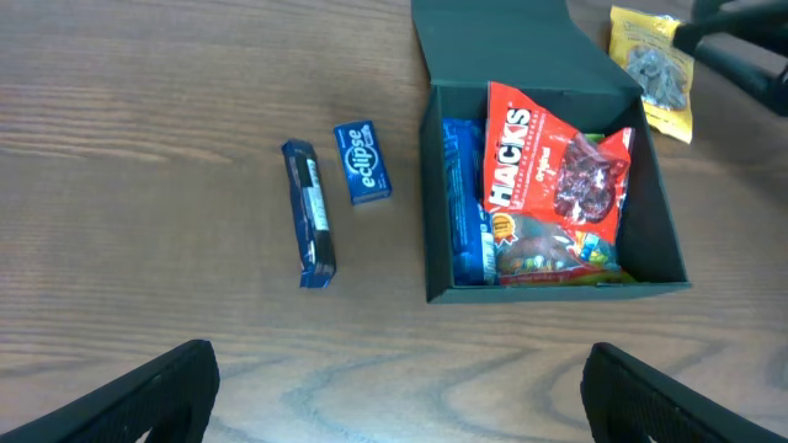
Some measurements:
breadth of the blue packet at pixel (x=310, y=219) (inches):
1.1
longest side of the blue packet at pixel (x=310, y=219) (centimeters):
13.9
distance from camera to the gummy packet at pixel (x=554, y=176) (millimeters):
347
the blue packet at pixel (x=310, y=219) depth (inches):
13.7
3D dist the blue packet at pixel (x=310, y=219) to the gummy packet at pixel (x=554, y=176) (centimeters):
21.5
